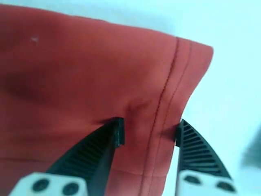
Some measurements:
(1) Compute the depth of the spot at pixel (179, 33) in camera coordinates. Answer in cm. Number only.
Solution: 11.3
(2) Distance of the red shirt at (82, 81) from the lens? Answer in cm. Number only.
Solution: 11.8
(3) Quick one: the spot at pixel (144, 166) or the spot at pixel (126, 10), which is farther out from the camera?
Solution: spot at pixel (144, 166)
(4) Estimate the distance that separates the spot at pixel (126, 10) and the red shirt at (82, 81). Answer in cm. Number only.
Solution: 5.1
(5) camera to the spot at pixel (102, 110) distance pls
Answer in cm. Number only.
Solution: 12.7
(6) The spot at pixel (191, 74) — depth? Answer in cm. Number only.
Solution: 11.2
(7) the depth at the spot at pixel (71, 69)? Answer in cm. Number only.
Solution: 11.5
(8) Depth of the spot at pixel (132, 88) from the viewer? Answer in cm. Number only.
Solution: 12.0
